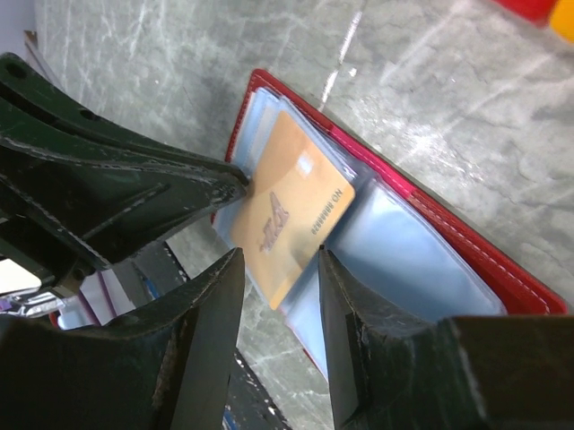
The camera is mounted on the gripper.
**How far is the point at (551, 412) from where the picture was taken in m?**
0.029

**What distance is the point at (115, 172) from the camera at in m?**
0.162

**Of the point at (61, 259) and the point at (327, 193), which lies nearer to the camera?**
point at (327, 193)

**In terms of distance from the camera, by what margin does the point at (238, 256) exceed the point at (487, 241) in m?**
0.021

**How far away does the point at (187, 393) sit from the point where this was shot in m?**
0.072

